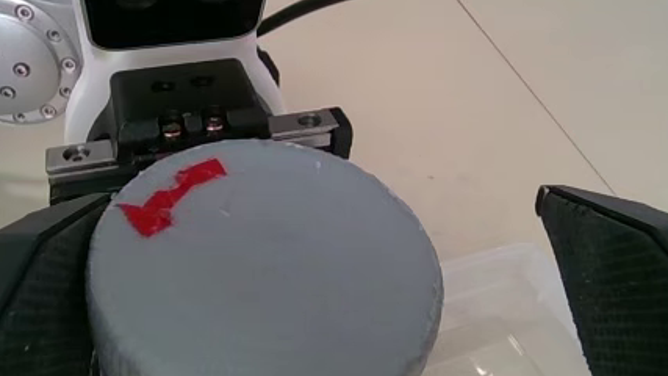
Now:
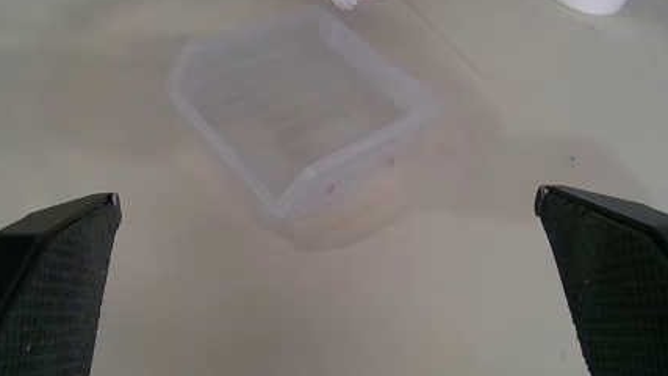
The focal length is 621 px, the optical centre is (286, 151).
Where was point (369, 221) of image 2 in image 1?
out of view
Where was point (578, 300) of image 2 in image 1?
on the gripper
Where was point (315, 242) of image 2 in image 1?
out of view
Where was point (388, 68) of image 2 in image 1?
hidden
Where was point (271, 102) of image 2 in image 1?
[453, 356]
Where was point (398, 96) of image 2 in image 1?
hidden
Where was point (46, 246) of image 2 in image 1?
on the gripper
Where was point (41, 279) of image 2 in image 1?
on the gripper
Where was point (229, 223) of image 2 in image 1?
out of view
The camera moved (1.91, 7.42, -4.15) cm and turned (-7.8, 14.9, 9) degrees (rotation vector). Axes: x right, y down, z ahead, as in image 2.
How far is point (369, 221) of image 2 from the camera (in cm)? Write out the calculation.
Same point in image 1: out of view, so can't triangulate
Estimated depth ≈ 30.2 cm
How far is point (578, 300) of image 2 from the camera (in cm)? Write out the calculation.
Same point in image 1: it moves with the camera, so can't triangulate
Estimated depth ≈ 8.9 cm
